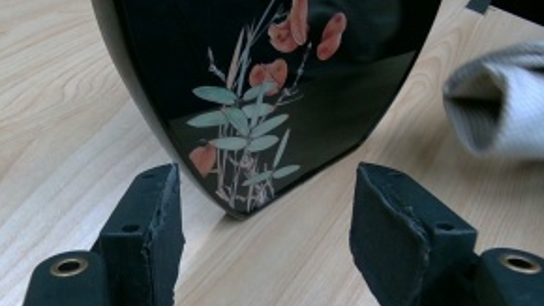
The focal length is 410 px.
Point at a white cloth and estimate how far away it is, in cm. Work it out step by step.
Location: (522, 111)
Edge pixels: (540, 42), (540, 158)
Apparent span = 158 − 42 = 116 px
Physical span ≈ 5.4 cm
Distance from the camera = focal length × physical span / apparent span = 410 × 5.4 / 116 = 19.1 cm
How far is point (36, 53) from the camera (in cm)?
25.6
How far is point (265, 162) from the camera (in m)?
0.182
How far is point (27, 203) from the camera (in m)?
0.183
